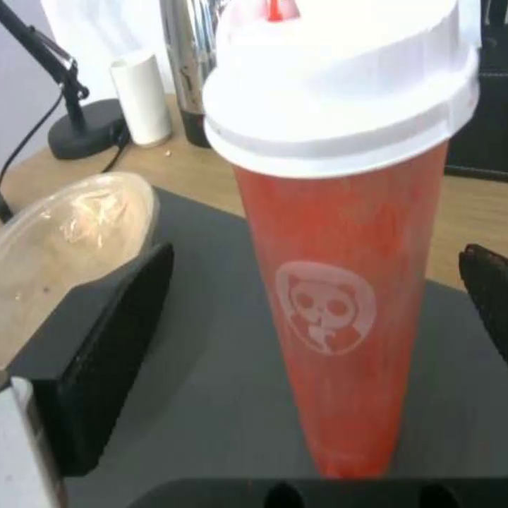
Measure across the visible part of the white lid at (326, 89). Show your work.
Actual size ≈ 7.9 cm
Opposite edges: (204, 89), (478, 89)
Size in pixels = 478 − 204 = 274 px
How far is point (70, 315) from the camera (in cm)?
8.4
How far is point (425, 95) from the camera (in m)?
0.081
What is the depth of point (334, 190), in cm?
9.0
